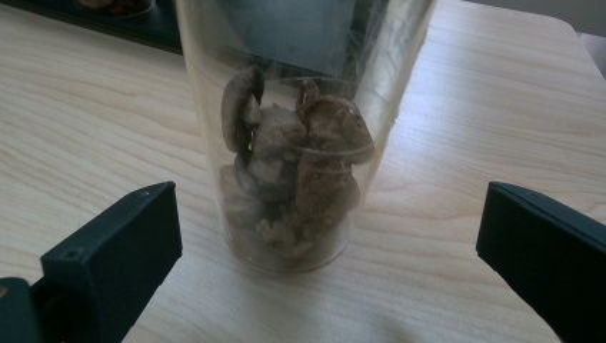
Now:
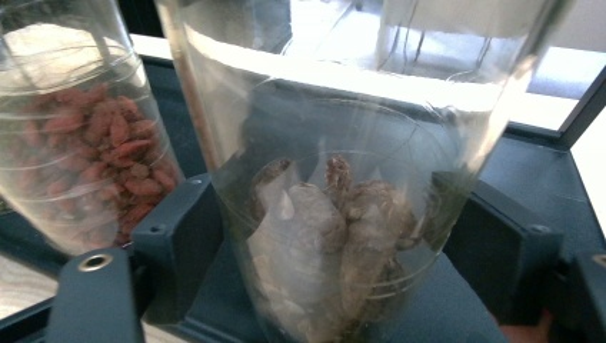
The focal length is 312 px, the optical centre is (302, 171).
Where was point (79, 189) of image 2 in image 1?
out of view
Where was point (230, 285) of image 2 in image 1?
[172, 25]
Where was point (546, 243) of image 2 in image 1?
on the gripper
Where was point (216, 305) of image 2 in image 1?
[162, 29]
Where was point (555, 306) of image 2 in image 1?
on the gripper
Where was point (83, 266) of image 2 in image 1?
on the gripper
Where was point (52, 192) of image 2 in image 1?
out of view
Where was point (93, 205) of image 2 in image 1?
out of view
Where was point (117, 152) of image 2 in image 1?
out of view
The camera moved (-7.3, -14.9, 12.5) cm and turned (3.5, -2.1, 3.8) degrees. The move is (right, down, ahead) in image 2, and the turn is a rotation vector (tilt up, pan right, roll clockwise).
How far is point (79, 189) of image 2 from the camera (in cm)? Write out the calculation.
Match in image 1: out of view, so can't triangulate
Estimated depth ≈ 12.2 cm
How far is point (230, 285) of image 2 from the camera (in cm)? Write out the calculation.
Match in image 1: (172, 25)
Lens distortion: small
Without the rotation = (172, 25) rotated by (-3.5, 2.1, -3.8) degrees = (180, 58)
Disparity in y = 58 − 285 = -227 px
Pixels from centre = 58 − 171 = -113 px
Depth = (focal length × move down − pixels from centre × move ahead) / disparity = (312 × (-14.9) − (-113) × 12.5) / (-227) = (-4648.8 − (-1412.5)) / (-227) = -3236.3 / (-227) = 14.3 cm
